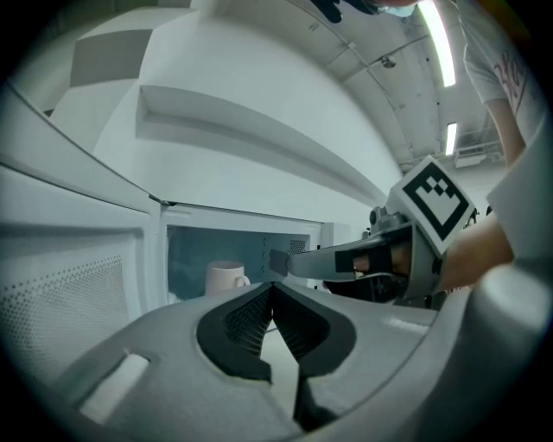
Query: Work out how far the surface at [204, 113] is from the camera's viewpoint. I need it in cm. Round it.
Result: 44 cm
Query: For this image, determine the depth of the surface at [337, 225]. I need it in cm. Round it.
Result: 30 cm
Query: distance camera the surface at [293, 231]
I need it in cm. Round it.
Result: 27 cm
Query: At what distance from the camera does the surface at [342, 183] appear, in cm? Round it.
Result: 103 cm
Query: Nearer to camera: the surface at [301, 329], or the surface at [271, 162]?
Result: The surface at [301, 329]
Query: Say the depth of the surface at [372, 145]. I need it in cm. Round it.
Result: 116 cm
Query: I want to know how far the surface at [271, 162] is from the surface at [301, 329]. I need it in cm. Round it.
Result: 71 cm
